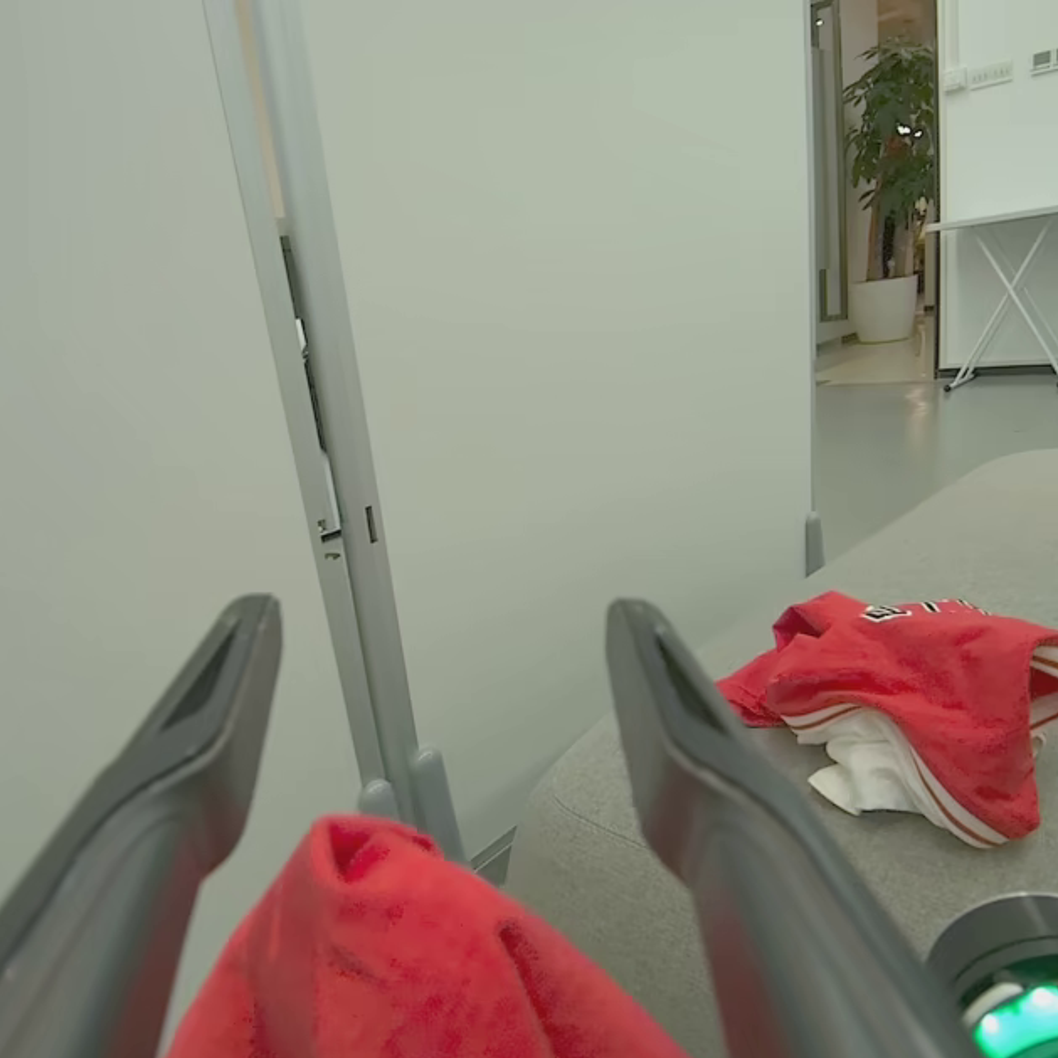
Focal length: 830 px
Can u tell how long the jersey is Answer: About 18.1 cm
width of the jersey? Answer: About 12.5 cm
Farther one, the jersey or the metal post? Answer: The metal post
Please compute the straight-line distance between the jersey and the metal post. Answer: About 49.2 cm
